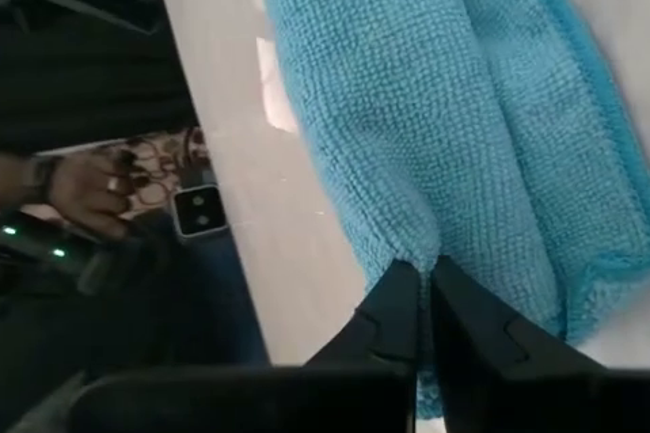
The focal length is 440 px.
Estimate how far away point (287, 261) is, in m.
0.318
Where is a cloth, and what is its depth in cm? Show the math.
Location: (411, 113)
Edge pixels: (325, 184), (608, 70)
Span in pixels = √((608 − 325)² + (184 − 70)²) = 305 px
Physical span ≈ 7.6 cm
Depth = focal length × physical span ÷ span in pixels = 440 × 7.6 ÷ 305 = 11.0 cm
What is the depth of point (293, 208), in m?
0.291
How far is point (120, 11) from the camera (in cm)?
15.8
